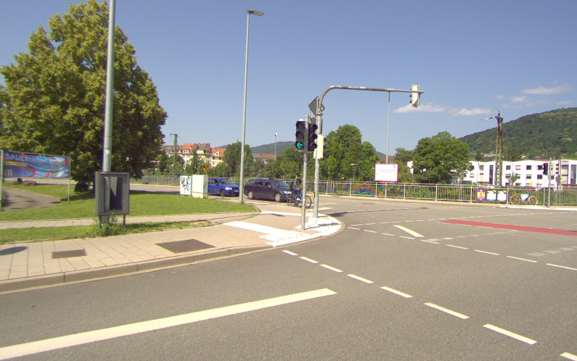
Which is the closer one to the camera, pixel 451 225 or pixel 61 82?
pixel 451 225

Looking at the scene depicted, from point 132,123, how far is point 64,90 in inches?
181

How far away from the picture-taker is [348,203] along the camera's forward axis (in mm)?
20205

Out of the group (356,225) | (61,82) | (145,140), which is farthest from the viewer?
(145,140)

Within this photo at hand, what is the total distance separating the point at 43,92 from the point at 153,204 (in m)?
12.2

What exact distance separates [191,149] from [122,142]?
84.2 ft

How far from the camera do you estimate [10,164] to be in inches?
498

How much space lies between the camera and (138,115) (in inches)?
921

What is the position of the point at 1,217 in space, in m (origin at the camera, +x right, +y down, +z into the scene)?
(-8.03, 1.01, 9.32)

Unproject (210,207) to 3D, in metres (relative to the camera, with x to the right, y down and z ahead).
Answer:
(-3.00, 0.99, 13.09)

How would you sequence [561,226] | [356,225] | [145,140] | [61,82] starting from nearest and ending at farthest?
[356,225], [561,226], [61,82], [145,140]

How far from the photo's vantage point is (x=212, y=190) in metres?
27.2

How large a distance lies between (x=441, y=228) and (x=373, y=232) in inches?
100

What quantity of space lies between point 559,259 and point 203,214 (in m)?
9.21

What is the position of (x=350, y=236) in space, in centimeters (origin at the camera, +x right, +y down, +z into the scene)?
(160, 138, 900)

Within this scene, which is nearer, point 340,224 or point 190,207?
point 340,224

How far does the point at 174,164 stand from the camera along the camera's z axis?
68.6 meters

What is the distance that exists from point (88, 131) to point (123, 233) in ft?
47.4

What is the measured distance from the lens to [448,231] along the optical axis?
10.4 m

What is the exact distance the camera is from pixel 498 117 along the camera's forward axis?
115ft

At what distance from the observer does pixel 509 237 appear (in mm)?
9469

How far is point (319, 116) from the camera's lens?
45.7 ft

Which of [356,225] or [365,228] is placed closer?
[365,228]
